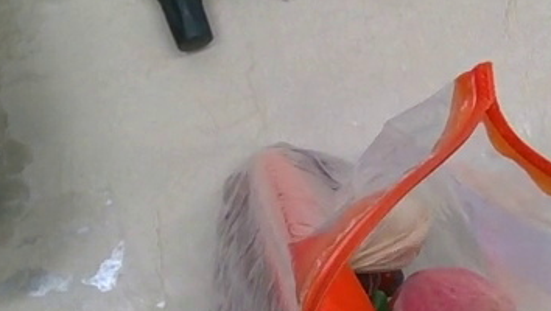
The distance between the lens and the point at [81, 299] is 37.8 cm.
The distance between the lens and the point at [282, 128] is 40.0 cm.
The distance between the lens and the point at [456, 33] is 41.6 cm.
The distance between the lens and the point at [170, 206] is 38.9 cm.
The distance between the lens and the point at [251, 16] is 41.3 cm.
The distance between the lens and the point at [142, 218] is 38.7 cm.
